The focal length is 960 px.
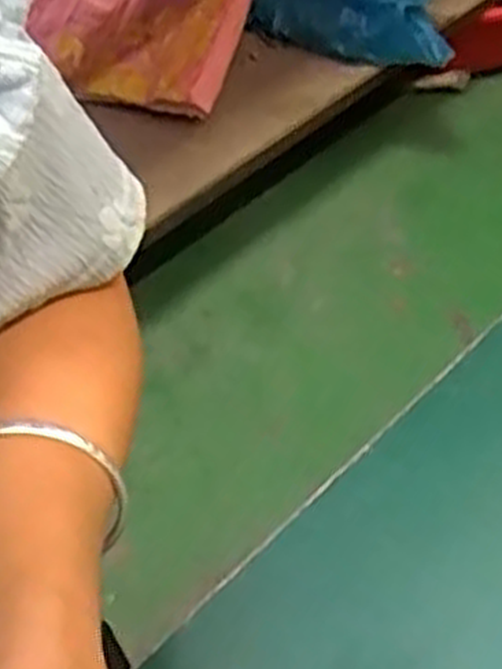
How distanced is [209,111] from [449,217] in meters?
0.402

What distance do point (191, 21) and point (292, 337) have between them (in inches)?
16.69

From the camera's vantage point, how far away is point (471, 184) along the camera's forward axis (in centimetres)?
146.5

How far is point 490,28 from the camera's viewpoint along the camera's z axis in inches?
63.51

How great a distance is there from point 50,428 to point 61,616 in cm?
8.9

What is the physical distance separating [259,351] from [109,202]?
93.2 centimetres

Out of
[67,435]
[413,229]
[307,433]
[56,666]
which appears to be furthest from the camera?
[413,229]

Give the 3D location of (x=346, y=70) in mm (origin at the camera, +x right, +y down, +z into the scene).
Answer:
(125, -341, 1270)

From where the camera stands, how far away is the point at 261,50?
132.8 centimetres

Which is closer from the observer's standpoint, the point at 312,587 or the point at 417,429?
the point at 312,587

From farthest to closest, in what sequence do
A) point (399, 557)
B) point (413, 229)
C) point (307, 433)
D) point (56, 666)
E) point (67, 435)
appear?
point (413, 229) > point (307, 433) > point (399, 557) > point (67, 435) > point (56, 666)

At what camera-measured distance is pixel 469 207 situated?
144.3 cm

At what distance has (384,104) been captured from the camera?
1529mm

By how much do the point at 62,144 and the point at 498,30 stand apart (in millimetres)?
1423

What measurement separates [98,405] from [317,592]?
0.397 feet

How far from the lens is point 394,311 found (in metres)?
1.347

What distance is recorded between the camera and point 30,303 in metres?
0.354

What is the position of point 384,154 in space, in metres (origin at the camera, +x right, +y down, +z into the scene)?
(0.204, -0.273, 1.476)

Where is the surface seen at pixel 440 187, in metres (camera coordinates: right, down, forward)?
(0.288, -0.222, 1.459)

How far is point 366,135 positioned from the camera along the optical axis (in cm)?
149.0

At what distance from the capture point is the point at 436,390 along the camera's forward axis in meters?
0.442

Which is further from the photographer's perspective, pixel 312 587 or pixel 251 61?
pixel 251 61

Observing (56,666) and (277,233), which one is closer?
(56,666)
